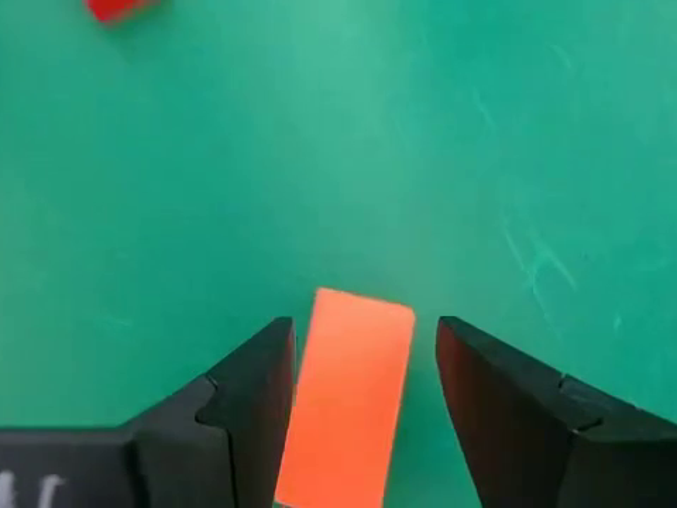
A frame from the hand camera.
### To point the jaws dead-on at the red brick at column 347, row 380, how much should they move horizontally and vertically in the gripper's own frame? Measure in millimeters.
3 millimeters to the left, 25 millimeters down

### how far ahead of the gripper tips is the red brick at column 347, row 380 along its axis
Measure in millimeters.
16 millimeters

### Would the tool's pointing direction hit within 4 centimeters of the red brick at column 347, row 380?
Yep

